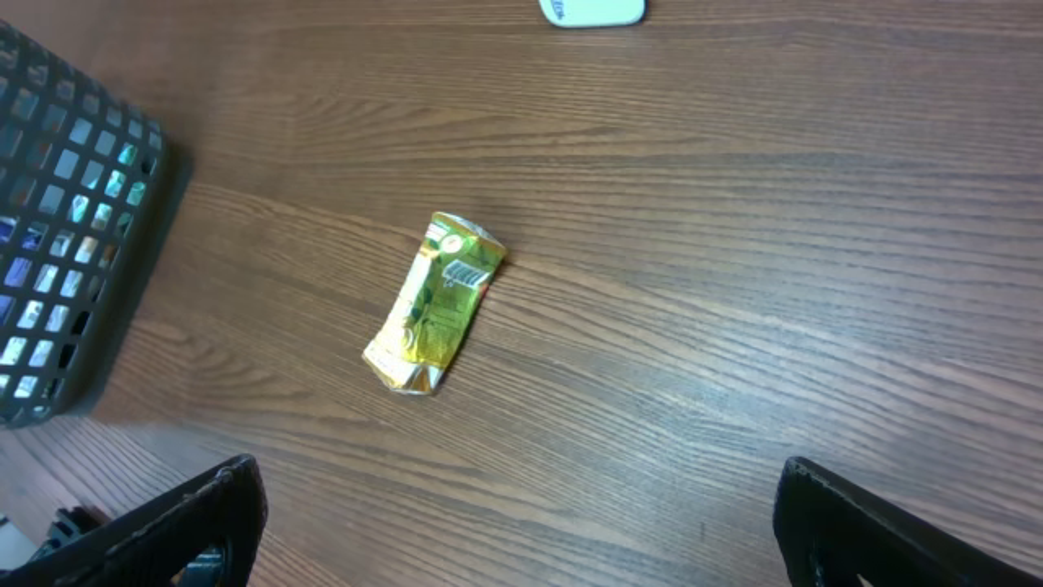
the yellow-green packet near (411,349) length estimate:
0.134 meters
distance from the basket near (92,170) to the yellow-green packet near (411,349):
0.416 meters
